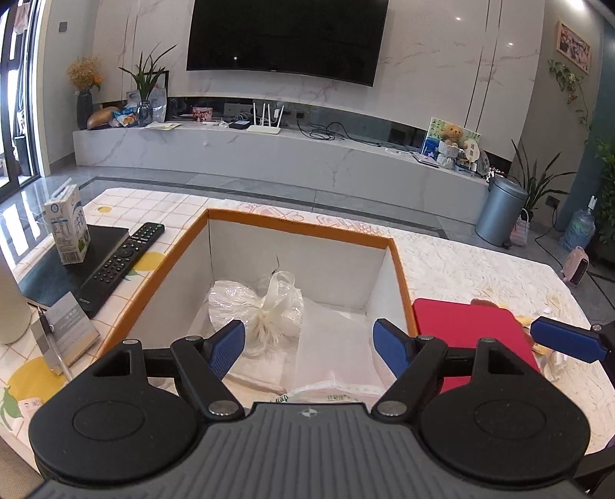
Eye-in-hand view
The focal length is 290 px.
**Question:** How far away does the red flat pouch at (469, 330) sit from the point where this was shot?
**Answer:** Approximately 0.204 m.

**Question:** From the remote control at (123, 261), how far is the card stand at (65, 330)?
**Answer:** Approximately 0.148 m.

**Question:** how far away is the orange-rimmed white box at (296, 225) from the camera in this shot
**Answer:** Approximately 0.303 m.

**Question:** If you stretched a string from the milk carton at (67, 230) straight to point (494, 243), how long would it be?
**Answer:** Approximately 1.902 m.

